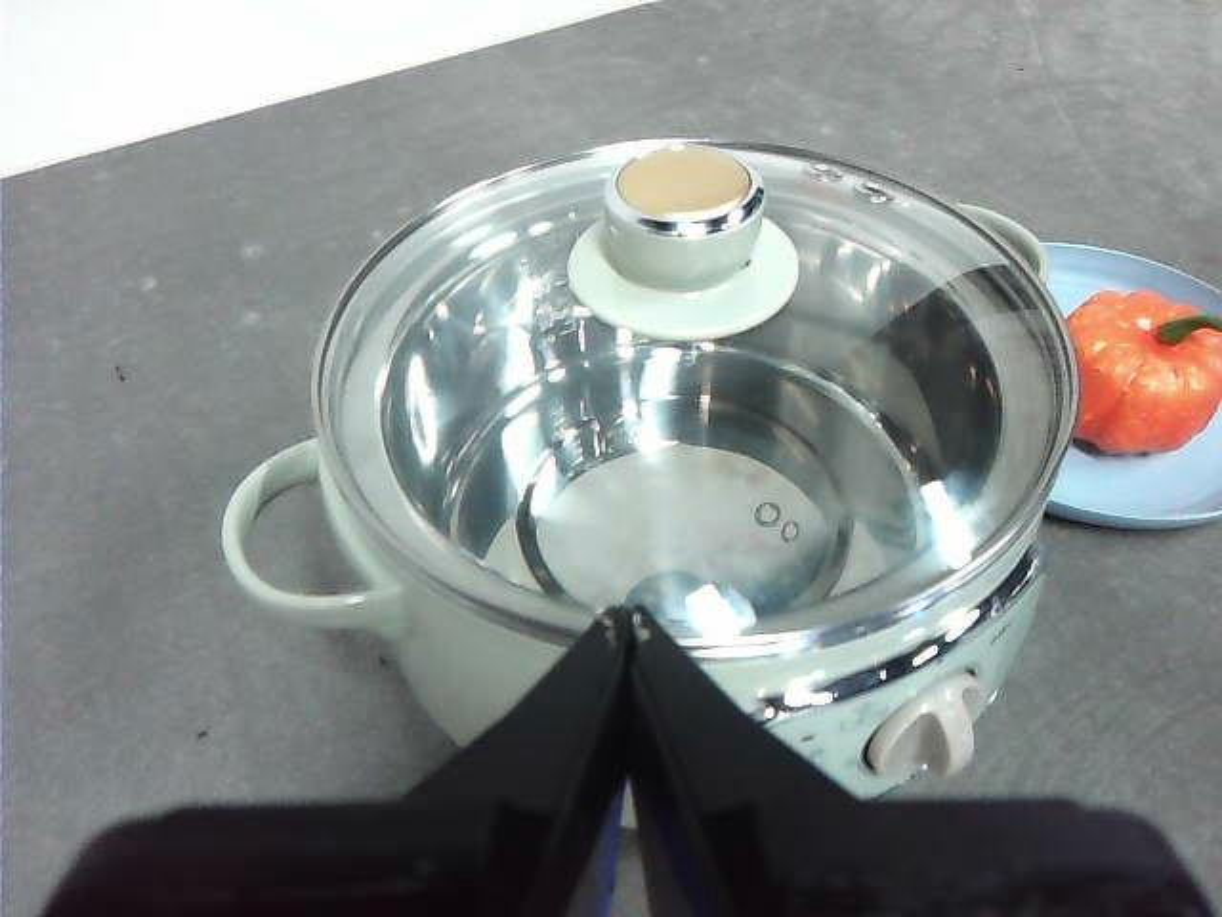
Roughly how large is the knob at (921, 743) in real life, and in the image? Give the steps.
Physical size: about 3.7 cm
Edges: (880, 774), (982, 700)
Apparent size = sqrt((982 - 880)^2 + (774 - 700)^2) = 126 px
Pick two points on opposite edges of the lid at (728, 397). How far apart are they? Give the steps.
Physical size: about 23.5 cm
Edges: (319, 360), (1070, 429)
Apparent size = sqrt((1070 - 319)^2 + (429 - 360)^2) = 754 px
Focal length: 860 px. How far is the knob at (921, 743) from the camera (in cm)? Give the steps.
Distance = focal length * physical size / apparent size = 860 * 3.7 / 126 = 25.3 cm
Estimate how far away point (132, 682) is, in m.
0.368
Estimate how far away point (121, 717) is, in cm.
35.7
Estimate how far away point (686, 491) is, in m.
0.385
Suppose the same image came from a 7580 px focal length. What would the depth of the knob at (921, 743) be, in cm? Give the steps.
Distance = focal length * physical size / apparent size = 7580 * 3.7 / 126 = 222.6 cm
